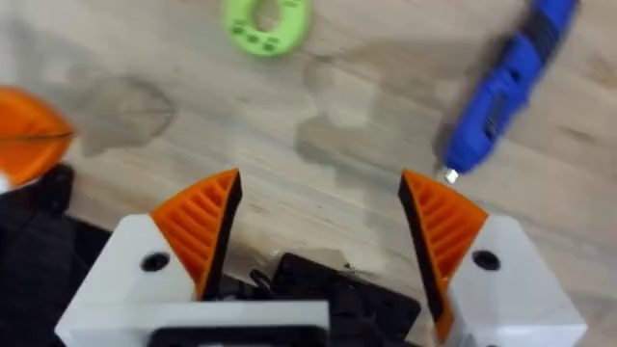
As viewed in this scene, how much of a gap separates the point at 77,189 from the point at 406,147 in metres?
0.435

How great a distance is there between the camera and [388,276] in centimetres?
47.9

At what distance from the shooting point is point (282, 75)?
41.2cm

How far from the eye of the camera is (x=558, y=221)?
0.439 m

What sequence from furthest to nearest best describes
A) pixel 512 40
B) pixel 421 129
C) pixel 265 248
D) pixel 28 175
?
1. pixel 265 248
2. pixel 421 129
3. pixel 512 40
4. pixel 28 175

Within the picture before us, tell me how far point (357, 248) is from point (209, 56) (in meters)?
0.303

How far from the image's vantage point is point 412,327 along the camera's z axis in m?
0.499

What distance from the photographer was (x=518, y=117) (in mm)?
407

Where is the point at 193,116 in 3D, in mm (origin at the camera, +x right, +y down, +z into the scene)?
(-147, -64, 433)

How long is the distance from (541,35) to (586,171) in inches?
7.18

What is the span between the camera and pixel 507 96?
0.363 metres

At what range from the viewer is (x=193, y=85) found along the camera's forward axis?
16.62 inches

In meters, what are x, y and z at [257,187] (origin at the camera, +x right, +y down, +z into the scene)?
(-0.071, 0.025, 0.454)

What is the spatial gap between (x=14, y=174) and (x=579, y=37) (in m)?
0.550

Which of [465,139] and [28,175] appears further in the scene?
[465,139]

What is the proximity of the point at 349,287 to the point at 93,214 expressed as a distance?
14.25 inches

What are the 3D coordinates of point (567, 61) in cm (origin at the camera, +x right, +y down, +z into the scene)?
(28.0, -11.8, 38.7)

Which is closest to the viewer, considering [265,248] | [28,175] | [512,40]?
[28,175]

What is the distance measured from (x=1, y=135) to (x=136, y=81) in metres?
0.179

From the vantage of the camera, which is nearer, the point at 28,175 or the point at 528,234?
the point at 28,175

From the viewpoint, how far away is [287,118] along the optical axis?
0.425 meters

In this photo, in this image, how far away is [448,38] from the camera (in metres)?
0.388

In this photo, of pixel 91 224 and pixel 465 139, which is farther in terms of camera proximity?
pixel 91 224
